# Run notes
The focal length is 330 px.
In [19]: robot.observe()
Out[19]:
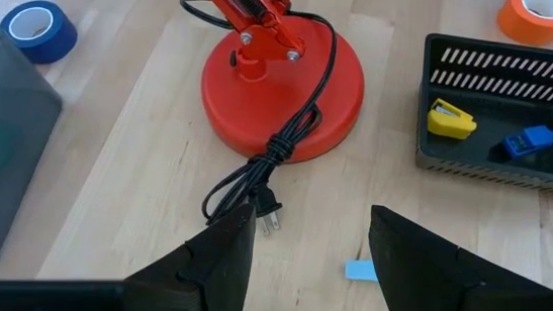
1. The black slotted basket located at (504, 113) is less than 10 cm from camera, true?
Nope.
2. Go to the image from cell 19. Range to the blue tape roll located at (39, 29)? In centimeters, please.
32.7 cm.
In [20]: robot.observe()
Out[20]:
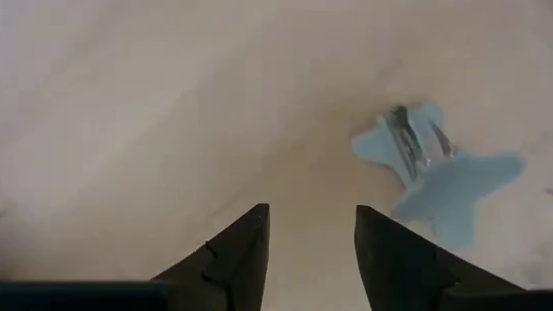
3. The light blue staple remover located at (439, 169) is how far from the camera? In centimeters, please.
12.9 cm.
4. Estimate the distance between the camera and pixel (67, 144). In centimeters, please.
14.8 cm.
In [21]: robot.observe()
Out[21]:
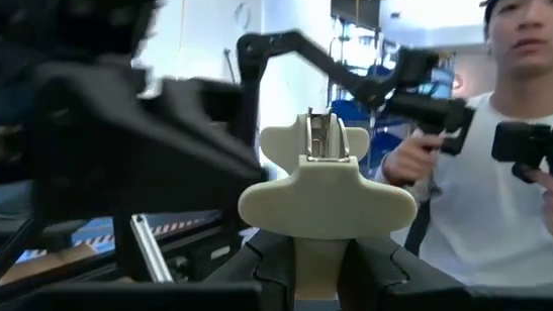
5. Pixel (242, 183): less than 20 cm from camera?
Yep.
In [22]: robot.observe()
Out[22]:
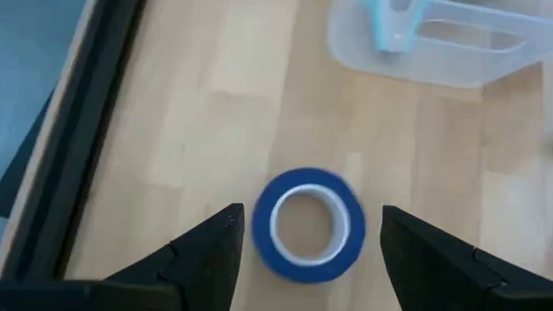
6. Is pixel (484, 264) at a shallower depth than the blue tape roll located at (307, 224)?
Yep.
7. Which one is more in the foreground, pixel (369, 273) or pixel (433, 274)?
Pixel (433, 274).
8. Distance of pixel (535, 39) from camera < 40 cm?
Yep.
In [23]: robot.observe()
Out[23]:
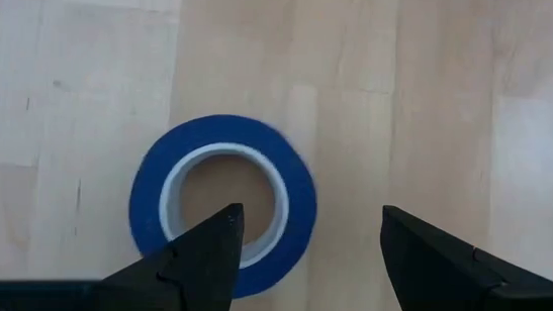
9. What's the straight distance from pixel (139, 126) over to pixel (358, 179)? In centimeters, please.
9.0 cm.
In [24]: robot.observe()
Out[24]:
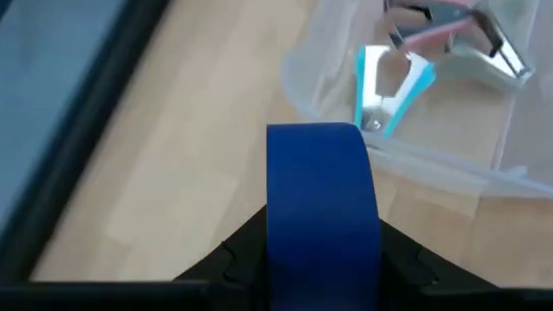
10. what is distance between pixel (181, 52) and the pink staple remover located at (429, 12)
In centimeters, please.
16.4 cm.
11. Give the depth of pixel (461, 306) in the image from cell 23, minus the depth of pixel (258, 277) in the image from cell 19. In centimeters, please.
-18.6 cm.
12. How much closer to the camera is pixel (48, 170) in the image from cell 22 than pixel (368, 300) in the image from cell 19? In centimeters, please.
7.1 cm.
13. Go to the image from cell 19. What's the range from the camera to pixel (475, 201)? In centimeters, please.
26.7 cm.
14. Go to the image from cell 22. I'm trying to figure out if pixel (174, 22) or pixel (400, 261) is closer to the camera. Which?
Pixel (400, 261).
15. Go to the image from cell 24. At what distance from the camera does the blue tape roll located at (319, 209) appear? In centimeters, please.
7.4 cm.
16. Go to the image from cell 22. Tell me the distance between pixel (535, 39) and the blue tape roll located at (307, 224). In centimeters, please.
17.1 cm.
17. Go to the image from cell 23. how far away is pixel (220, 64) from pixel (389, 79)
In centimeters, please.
7.2 cm.
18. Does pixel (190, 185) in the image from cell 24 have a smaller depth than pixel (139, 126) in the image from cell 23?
Nope.
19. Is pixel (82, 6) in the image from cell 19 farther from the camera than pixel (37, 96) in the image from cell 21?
Yep.
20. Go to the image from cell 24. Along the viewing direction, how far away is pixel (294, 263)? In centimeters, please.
7.2 cm.
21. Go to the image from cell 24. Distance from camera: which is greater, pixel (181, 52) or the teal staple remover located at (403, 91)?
Pixel (181, 52).
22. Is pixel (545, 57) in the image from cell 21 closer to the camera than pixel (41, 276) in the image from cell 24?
Nope.
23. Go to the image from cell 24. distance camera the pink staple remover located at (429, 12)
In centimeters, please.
19.6 cm.
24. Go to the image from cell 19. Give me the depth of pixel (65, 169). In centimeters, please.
29.0 cm.
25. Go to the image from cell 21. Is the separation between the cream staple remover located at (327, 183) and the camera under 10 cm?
Yep.
